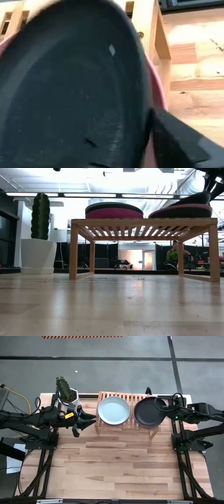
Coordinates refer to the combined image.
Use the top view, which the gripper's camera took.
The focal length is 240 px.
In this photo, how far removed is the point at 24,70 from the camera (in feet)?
0.735

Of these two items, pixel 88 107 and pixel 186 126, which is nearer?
pixel 186 126

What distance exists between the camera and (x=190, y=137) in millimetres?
74

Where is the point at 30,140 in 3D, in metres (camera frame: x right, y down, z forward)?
(-0.069, 0.047, 0.202)

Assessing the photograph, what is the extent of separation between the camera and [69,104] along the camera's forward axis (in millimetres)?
179

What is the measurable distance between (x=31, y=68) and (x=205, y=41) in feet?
0.923

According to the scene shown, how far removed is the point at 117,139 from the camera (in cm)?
7.4

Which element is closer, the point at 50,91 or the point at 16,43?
the point at 50,91

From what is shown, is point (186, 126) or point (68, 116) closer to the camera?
point (186, 126)

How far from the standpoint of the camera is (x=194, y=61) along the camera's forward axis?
0.375 metres

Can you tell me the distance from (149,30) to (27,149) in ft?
0.507

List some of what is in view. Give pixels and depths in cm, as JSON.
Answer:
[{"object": "black plate", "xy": [52, 84], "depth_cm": 19.6}]

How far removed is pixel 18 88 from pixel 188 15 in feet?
1.011

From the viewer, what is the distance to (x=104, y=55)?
0.531ft

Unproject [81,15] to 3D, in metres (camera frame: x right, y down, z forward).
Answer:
(-0.024, -0.054, 0.183)

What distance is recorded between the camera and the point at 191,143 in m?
0.071

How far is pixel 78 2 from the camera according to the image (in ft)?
0.605

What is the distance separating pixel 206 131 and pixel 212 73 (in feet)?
0.293
